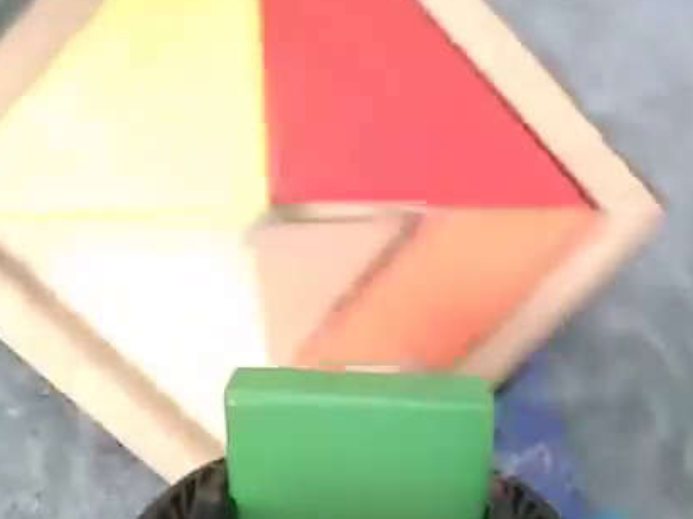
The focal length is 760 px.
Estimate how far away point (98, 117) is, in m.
0.156
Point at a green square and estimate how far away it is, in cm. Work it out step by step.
Location: (359, 470)
Edge pixels: (230, 482), (486, 492)
Size in the image = √((486 − 230)² + (492 − 482)²) = 256 px
Real size ≈ 3.9 cm
Depth = focal length × real size / size in the image = 760 × 3.9 / 256 = 11.6 cm
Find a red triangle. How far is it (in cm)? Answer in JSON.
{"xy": [381, 112], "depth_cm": 16.1}
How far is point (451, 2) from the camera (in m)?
0.157
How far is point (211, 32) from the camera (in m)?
0.154
